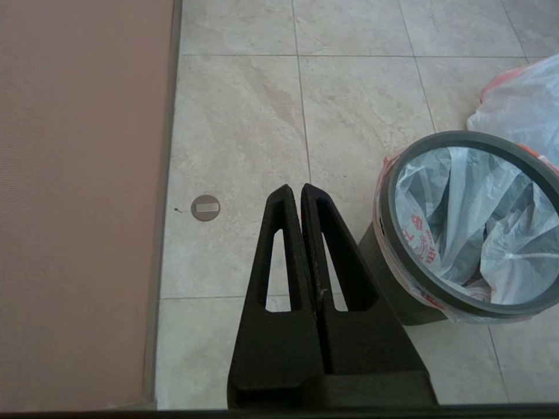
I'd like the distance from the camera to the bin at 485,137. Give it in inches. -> It's 21.6 in away.
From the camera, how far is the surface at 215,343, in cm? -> About 66.1 cm from the camera.
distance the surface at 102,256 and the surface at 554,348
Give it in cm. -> Just about 78.5 cm.
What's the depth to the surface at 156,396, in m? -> Roughly 0.619 m from the viewpoint.
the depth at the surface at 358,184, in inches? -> It's 32.6 in away.
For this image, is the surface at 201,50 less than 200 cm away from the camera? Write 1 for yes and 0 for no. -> 1
